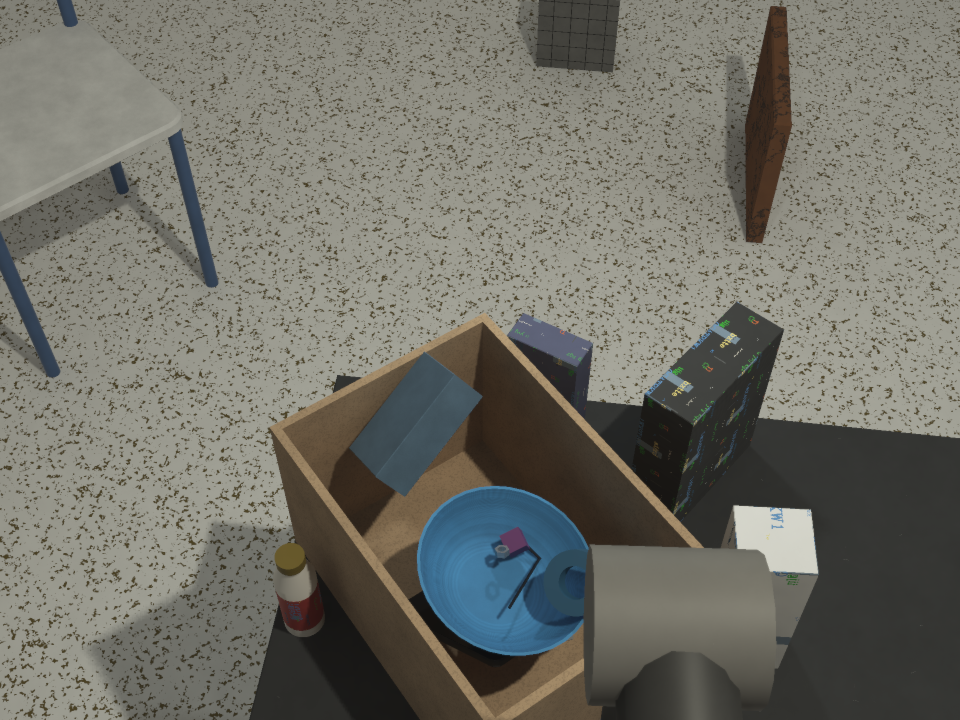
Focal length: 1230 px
Prompt: I want to know how far the point at (x=731, y=203) is from the camera. [m] Number only.
Response: 2.81

Prompt: How far away does the bowl near (x=492, y=581) sit from the point where this was shot in m? Number only.
Response: 1.23

Prompt: What's the z-distance of the box near (x=705, y=409) from the camera in m? Number only.
Response: 1.23

Prompt: What's the range from the camera to the point at (x=557, y=640) in m? Number only.
Response: 1.17

